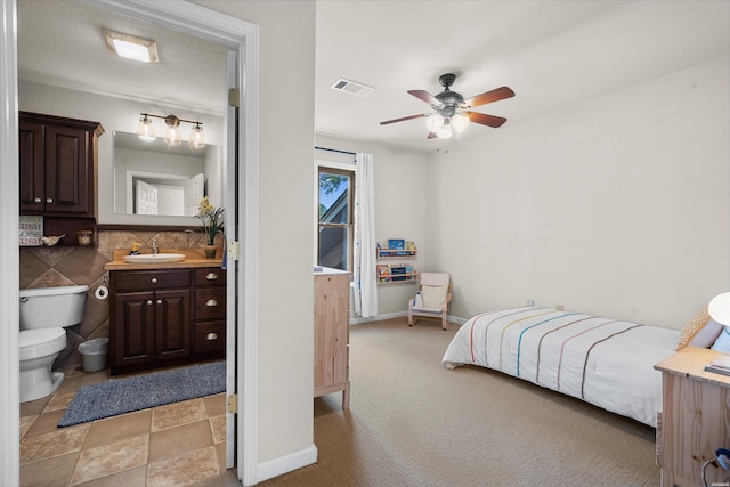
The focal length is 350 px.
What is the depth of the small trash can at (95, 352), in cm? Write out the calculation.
Opposite edges: (93, 338), (93, 372)
Actual span ≈ 29.6 cm
Apparent span = 372 - 338 = 34 px
Depth = focal length * actual span / apparent span = 350 * 29.6 / 34 = 304.7 cm
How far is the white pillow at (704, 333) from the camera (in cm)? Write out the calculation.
Opposite edges: (712, 319), (692, 346)
Actual span ≈ 21.7 cm
Apparent span = sqrt((712 - 692)^2 + (346 - 319)^2) = 34 px
Depth = focal length * actual span / apparent span = 350 * 21.7 / 34 = 223.4 cm
